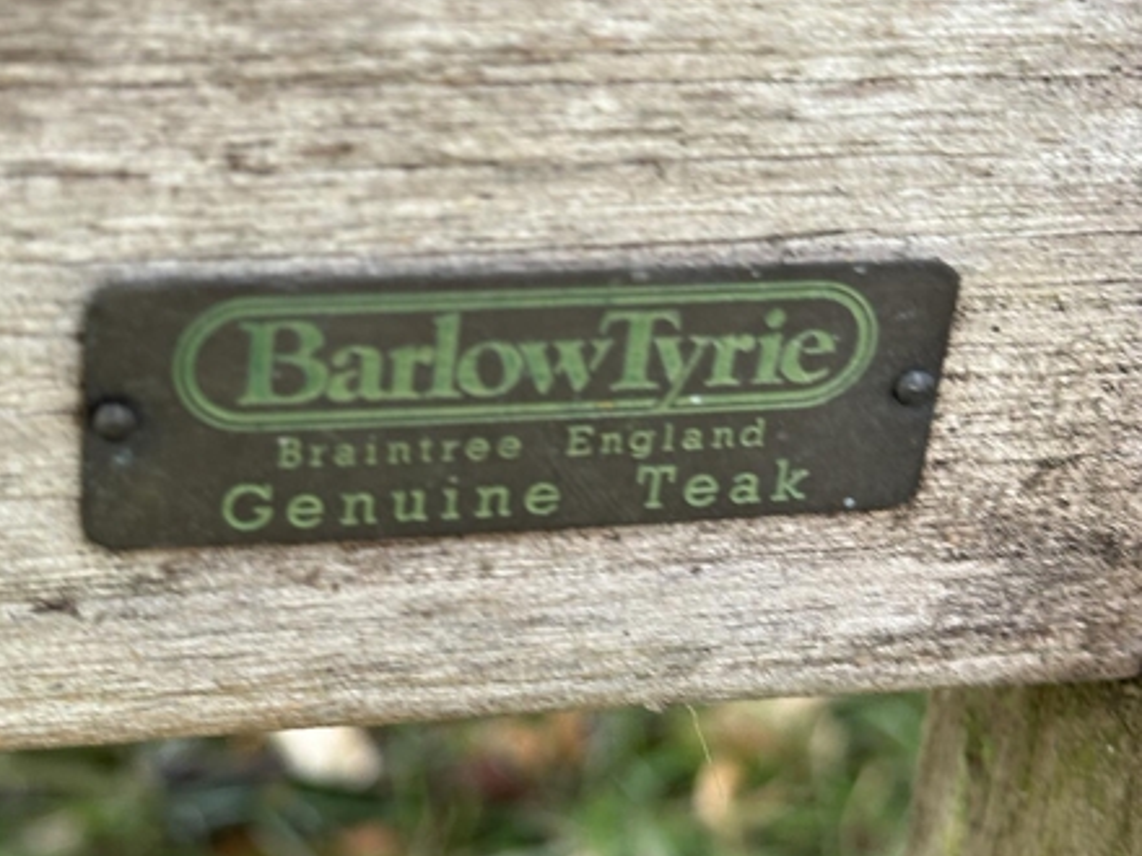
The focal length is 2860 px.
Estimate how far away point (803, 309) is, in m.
0.212
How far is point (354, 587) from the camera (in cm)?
21.9
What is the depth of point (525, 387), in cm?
21.1
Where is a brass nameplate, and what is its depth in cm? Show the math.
Pixel: (504, 403)
Edge pixels: (92, 426), (940, 372)
Size in the image = sqrt((940 - 92)**2 + (426 - 372)**2) = 850 px
True size ~ 6.3 cm
Depth = focal length * true size / size in the image = 2860 * 6.3 / 850 = 21.2 cm
